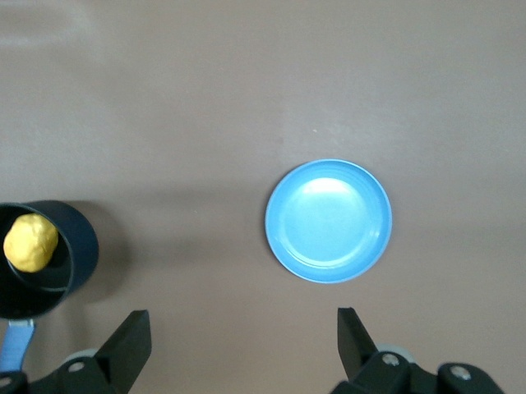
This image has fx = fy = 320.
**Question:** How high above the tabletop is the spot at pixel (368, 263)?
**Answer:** roughly 0.021 metres

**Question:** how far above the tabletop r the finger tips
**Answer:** roughly 0.356 metres

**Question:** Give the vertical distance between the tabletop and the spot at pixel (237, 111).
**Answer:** roughly 0.000 metres

